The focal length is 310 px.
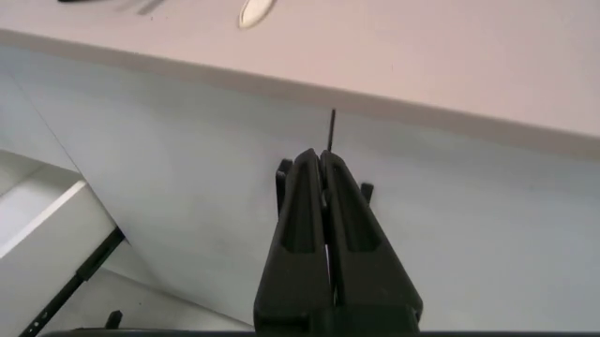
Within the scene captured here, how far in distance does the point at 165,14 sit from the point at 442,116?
28.9 cm

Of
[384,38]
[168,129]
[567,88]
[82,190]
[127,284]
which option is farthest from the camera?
[127,284]

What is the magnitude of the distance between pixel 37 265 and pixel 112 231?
136mm

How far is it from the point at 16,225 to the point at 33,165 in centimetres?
16.8

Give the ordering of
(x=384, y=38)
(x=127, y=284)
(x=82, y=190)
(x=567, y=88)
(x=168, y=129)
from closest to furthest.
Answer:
(x=567, y=88) → (x=384, y=38) → (x=168, y=129) → (x=82, y=190) → (x=127, y=284)

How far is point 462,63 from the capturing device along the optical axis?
244 millimetres

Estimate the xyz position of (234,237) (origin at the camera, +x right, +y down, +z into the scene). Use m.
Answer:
(-0.093, 0.103, 0.457)

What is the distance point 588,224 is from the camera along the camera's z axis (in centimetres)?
24.9

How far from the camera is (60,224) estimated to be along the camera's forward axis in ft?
1.628

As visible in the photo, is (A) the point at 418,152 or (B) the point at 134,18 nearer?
(A) the point at 418,152

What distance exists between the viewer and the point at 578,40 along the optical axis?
0.891 feet

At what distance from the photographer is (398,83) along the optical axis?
222 mm

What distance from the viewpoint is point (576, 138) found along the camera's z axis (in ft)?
0.650

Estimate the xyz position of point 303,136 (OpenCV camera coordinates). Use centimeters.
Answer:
(0.6, -3.0, 27.9)

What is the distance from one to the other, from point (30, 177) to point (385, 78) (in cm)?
83.1

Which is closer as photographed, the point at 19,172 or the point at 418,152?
the point at 418,152

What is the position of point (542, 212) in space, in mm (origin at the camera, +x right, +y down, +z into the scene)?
(209, 37, 255)

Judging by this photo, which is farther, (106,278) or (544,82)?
(106,278)

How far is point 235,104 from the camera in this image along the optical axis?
0.900 ft

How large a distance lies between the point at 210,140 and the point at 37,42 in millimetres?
178

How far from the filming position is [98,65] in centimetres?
29.2

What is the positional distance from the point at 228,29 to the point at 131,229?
450 millimetres

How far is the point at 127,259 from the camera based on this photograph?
28.42 inches
